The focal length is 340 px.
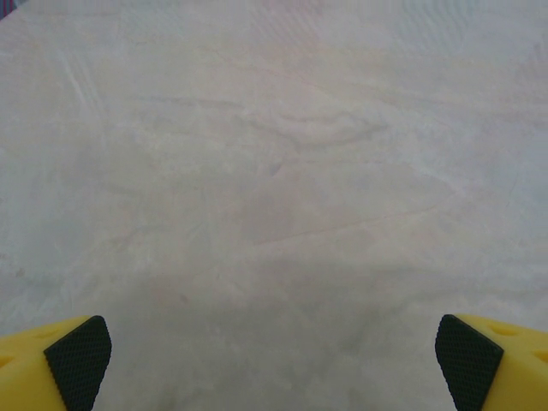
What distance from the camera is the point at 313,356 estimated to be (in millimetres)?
135

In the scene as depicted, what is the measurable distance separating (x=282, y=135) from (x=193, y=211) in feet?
0.255

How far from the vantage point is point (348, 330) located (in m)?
0.141

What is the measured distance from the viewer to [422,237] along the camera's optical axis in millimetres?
171

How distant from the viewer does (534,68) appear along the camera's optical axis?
0.898ft

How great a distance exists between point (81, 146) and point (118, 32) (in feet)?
0.488

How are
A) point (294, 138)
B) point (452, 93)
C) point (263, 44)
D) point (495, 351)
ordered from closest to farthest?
point (495, 351)
point (294, 138)
point (452, 93)
point (263, 44)

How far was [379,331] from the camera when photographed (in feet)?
0.463

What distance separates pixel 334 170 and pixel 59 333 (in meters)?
0.157

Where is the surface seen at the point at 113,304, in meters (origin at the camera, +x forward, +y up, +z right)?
(0.145, -0.043, -0.068)

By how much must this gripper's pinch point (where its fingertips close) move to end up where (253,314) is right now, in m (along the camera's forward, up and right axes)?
(0.052, -0.011, -0.008)

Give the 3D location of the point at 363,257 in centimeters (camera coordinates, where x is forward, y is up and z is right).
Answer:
(16.3, -2.5, 4.6)

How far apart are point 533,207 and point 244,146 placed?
0.168 metres

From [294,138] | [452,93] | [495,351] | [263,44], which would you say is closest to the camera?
[495,351]

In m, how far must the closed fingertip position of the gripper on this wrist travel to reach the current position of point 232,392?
0.050

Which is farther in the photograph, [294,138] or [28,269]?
[294,138]

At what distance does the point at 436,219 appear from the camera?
178mm

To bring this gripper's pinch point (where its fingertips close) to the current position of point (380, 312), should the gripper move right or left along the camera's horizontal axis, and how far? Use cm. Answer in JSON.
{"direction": "right", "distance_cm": 4.8}

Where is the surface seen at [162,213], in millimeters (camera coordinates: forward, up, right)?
(176, -4, -56)

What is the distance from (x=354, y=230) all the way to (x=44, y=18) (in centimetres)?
33.9

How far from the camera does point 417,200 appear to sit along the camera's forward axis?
0.607 feet

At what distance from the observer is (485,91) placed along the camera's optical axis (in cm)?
25.2

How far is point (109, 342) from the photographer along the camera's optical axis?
0.306 feet

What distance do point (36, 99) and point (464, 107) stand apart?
0.302 meters

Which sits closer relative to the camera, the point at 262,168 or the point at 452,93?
the point at 262,168

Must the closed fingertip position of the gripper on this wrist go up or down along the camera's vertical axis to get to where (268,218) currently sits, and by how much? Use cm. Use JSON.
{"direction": "up", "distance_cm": 2.9}

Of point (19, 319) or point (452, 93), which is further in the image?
point (452, 93)
